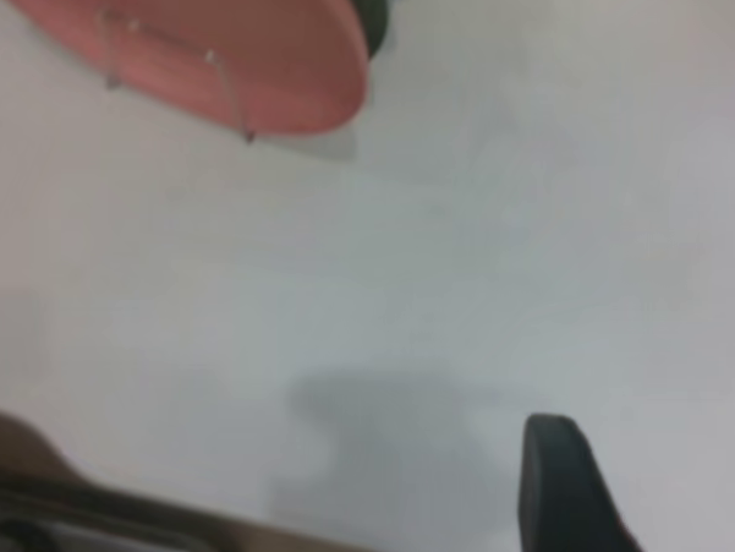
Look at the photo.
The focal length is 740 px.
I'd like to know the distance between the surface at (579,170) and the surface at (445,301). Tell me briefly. Straight line: 12.3 cm.
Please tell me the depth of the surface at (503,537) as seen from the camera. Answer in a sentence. The surface at (503,537) sits about 43.8 cm away.
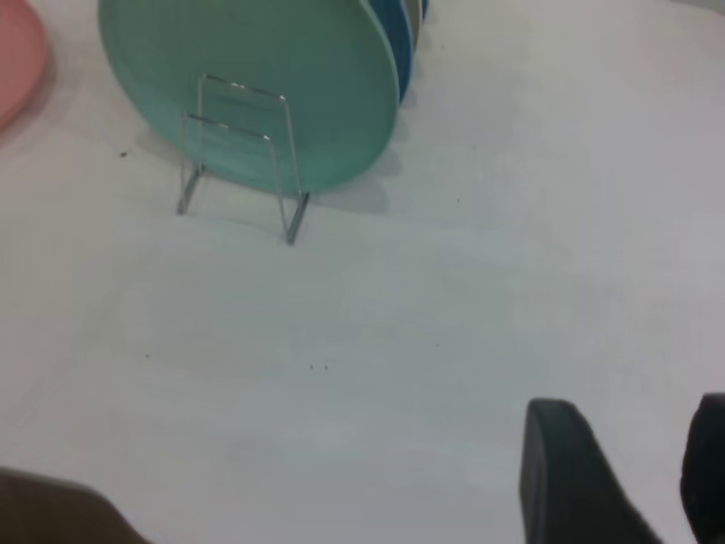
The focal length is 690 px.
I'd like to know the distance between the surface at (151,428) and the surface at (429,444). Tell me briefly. Straight line: 17.1 cm.
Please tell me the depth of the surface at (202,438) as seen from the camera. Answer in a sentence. The surface at (202,438) sits about 42.0 cm away.
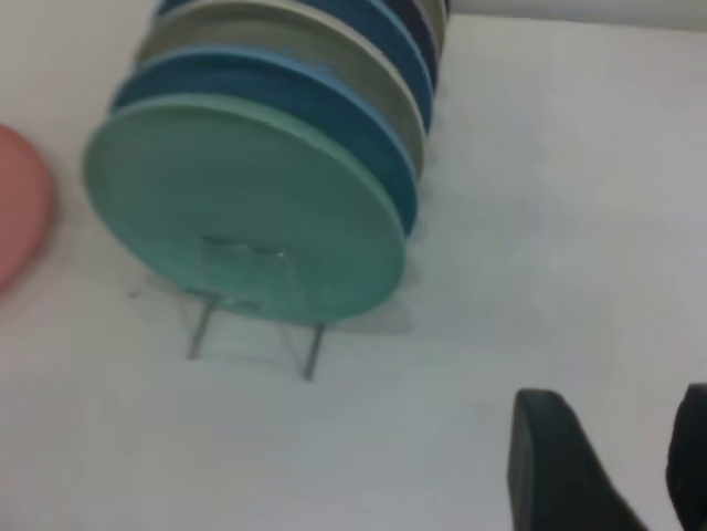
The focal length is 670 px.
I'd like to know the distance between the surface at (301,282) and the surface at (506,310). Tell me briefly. Straight line: 15.7 cm.
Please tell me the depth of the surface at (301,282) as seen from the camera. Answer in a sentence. The surface at (301,282) sits about 43.4 cm away.
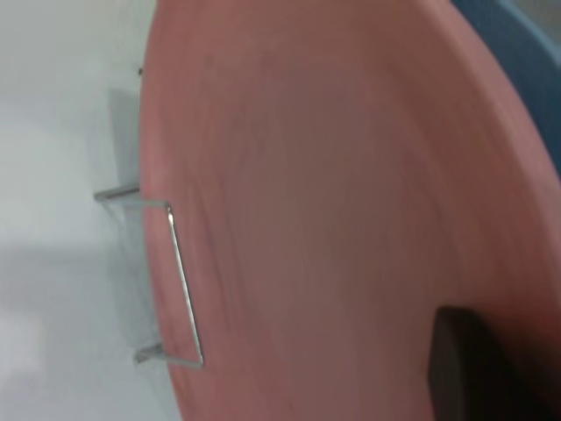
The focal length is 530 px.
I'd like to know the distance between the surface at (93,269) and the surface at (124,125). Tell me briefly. Straight line: 7.8 cm.
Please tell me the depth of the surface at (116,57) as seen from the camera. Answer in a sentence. The surface at (116,57) sits about 29.1 cm away.
